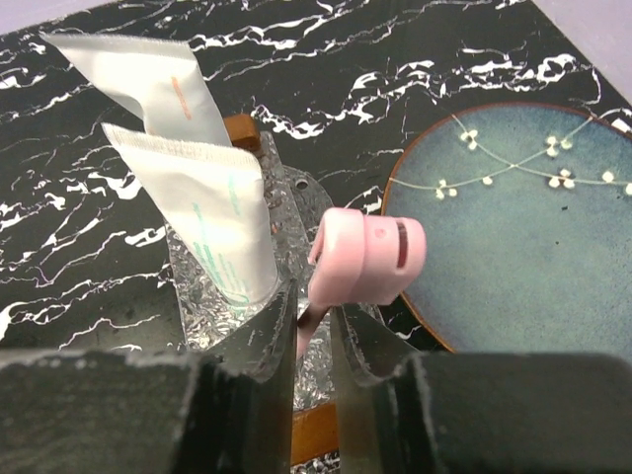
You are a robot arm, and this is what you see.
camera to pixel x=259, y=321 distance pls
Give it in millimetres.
Approximately 101 mm

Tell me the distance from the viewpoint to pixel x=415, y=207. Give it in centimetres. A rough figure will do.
Approximately 28 cm

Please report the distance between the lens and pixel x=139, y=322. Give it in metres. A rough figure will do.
Approximately 0.27 m

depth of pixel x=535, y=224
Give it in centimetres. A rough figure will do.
Approximately 28 cm

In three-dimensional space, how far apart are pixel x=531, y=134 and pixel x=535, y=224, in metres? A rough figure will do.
Approximately 0.07 m

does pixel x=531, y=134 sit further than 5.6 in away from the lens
Yes

